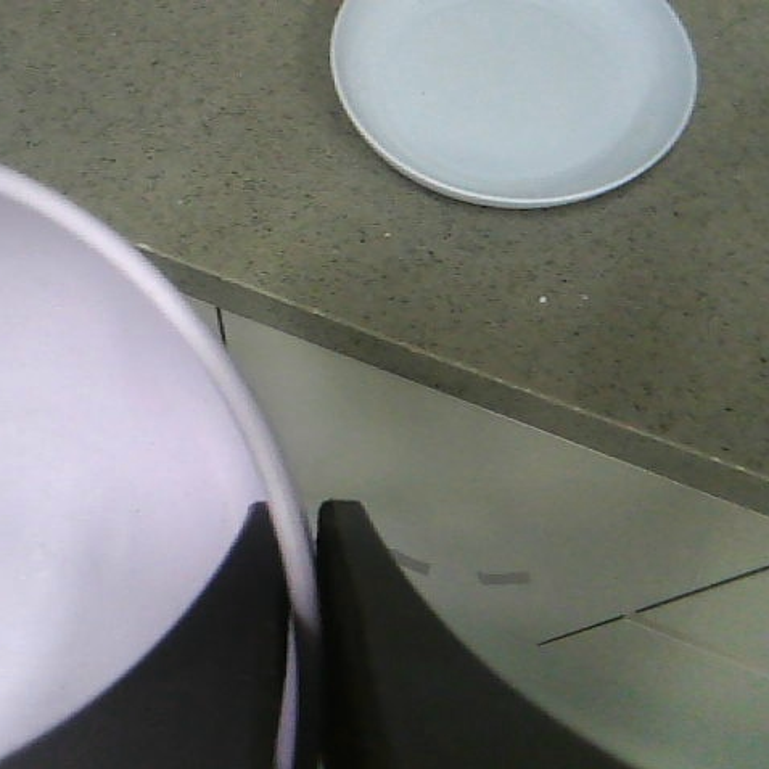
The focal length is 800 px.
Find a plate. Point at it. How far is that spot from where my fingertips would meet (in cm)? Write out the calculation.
Where the fingertips would meet: at (310, 555), depth ≈ 12.0 cm
Plate: at (504, 103), depth ≈ 49.9 cm
Forward = object depth − fingertip depth = 49.9 − 12.0 = 37.9 cm
Right of the fingertips ≈ 12.0 cm
Down from the fingertips ≈ -18.5 cm
Straight-line distance = √(forward² + right² + down²) = √(37.9² + 12.0² + (-18.5)²) = 43.8 cm
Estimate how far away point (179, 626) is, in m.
0.083
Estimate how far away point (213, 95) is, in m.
0.518
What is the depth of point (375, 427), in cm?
53.3
